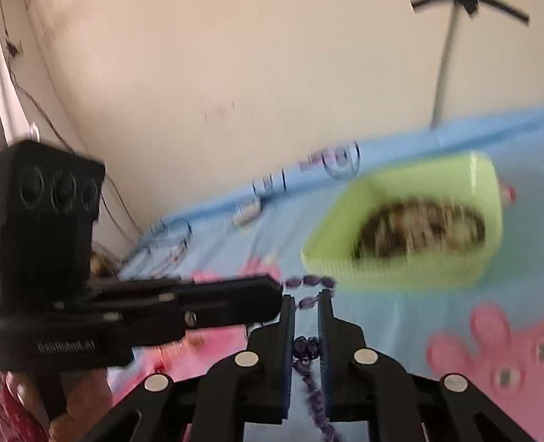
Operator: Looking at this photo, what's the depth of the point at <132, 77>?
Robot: That's 59.7 cm.
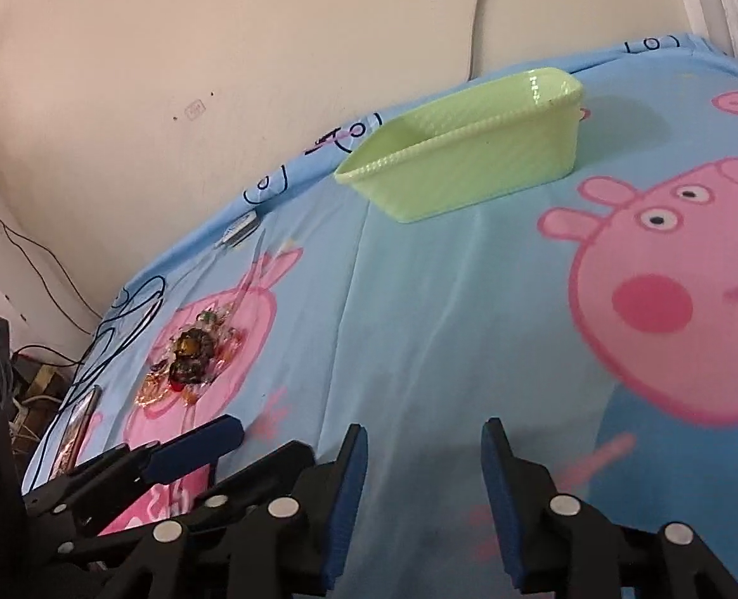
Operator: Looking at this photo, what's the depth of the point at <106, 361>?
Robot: That's 49.2 cm.
